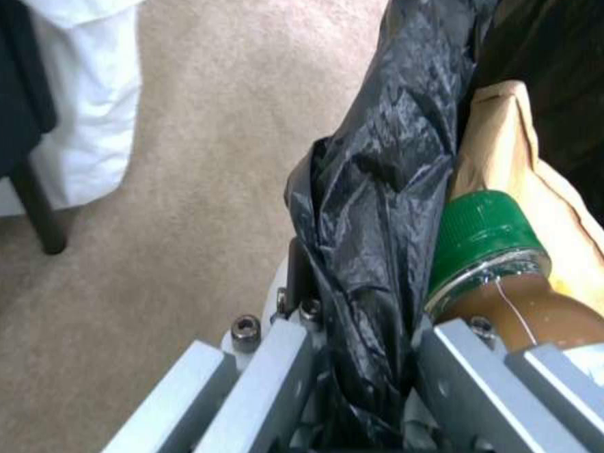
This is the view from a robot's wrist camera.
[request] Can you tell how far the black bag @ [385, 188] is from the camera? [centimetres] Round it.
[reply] 10 cm
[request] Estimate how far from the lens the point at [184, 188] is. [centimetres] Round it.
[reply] 53 cm
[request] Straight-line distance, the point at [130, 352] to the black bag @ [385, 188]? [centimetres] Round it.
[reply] 43 cm
